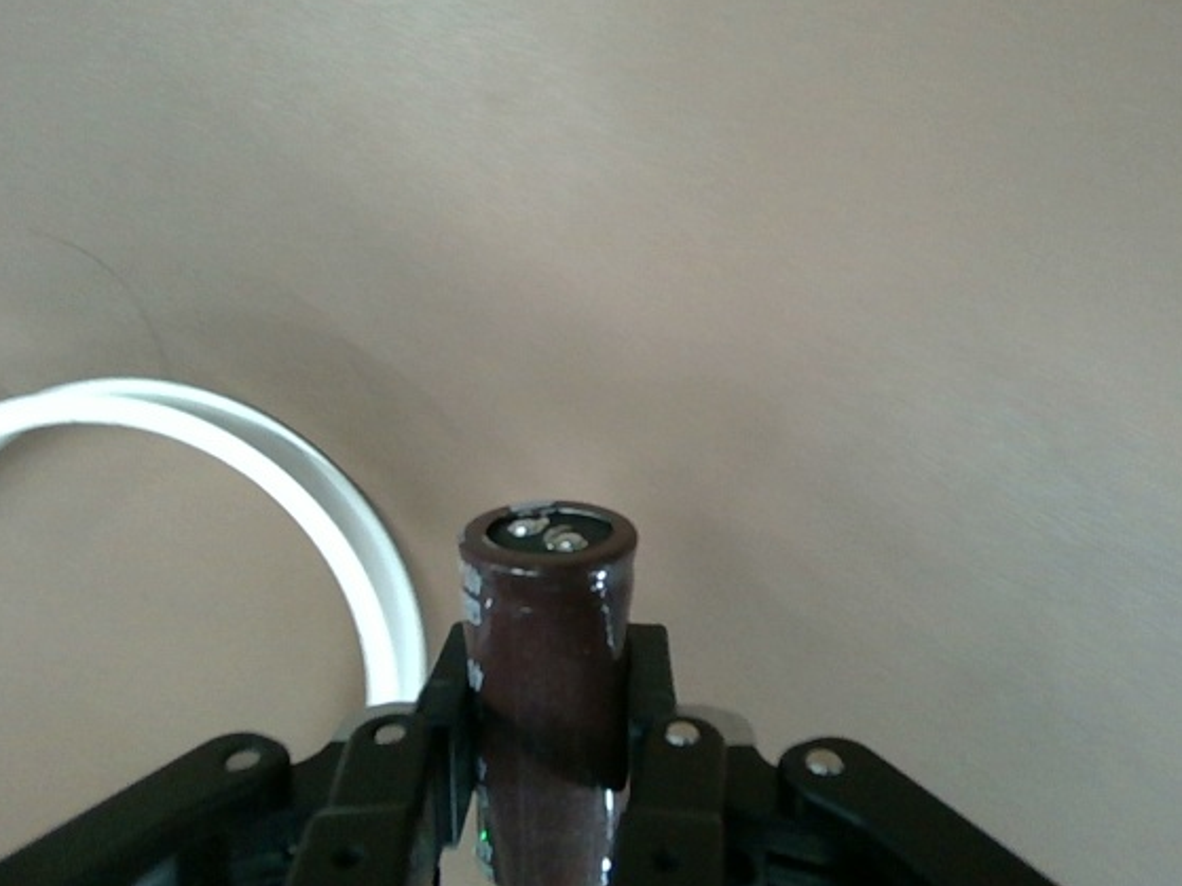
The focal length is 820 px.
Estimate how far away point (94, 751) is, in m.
0.260
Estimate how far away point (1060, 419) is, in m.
0.221
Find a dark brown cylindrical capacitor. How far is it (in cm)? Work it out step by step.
Position in the image: (544, 656)
Edges: (478, 694), (626, 694)
Apparent span = 626 - 478 = 148 px
True span ~ 2.4 cm
Depth = focal length * true span / apparent span = 820 * 2.4 / 148 = 13.3 cm
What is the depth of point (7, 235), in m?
0.230
